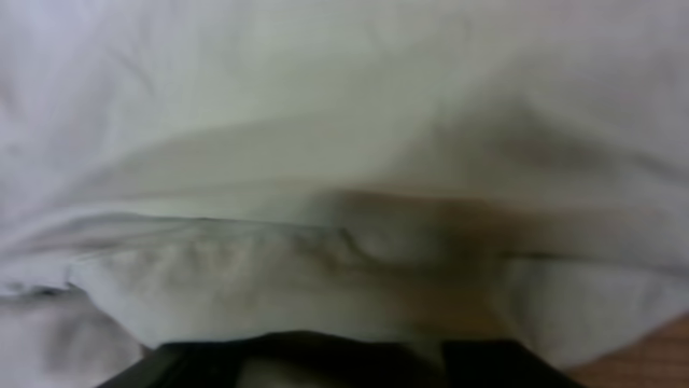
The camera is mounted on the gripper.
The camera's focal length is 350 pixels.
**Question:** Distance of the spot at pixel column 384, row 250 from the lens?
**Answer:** 10.7 centimetres

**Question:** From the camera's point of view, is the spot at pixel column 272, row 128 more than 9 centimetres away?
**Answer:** Yes

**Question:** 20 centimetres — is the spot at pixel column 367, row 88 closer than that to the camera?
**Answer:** Yes

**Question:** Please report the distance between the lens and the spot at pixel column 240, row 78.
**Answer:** 13.3 centimetres

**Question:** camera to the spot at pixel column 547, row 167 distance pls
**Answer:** 10.4 centimetres

